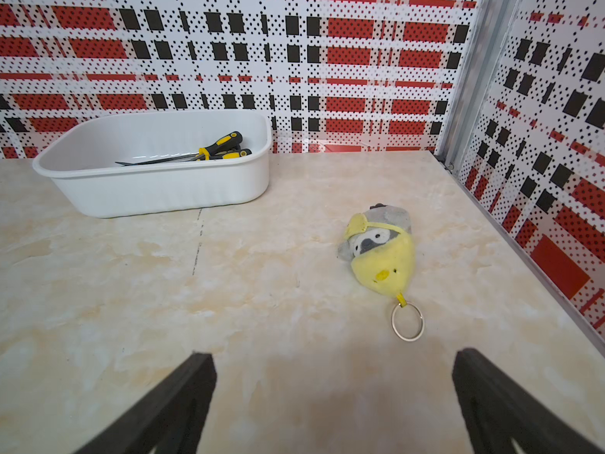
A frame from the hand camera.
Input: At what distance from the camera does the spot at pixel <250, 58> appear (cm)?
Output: about 41 cm
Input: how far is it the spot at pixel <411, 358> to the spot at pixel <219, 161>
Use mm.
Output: about 263 mm
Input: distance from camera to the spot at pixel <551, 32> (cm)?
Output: about 28 cm
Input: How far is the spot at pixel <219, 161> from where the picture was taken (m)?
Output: about 0.30 m
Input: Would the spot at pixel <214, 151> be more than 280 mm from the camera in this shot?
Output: yes
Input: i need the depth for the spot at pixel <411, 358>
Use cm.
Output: about 19 cm
